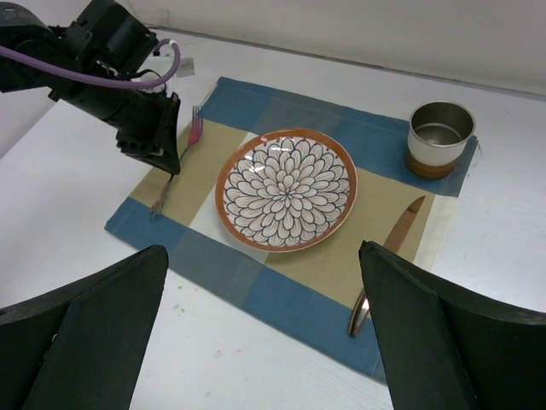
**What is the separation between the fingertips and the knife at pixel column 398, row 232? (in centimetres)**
I'd put it at 34.3 cm.

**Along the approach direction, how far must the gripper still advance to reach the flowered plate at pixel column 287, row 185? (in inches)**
Estimated 10.7 in.

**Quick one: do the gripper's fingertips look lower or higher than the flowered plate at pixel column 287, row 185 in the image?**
In the image, the gripper's fingertips appear lower than the flowered plate at pixel column 287, row 185.

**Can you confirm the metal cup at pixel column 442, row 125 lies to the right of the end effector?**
yes

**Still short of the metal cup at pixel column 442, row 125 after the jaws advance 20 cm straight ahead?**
yes

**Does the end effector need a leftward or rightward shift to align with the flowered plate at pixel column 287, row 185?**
Right, judging by the image.

